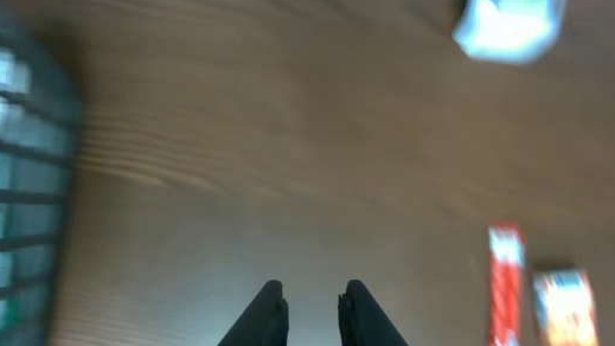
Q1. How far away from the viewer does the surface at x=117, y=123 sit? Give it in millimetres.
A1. Approximately 431 mm.

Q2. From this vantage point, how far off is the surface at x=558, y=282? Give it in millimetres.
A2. Looks like 410 mm.

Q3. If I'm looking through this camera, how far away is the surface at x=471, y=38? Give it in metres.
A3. Around 0.424 m.

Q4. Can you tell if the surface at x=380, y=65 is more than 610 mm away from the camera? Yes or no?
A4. no

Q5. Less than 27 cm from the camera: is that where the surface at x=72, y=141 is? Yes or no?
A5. no

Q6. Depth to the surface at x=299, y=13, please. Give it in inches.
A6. 17.9 in, roughly.

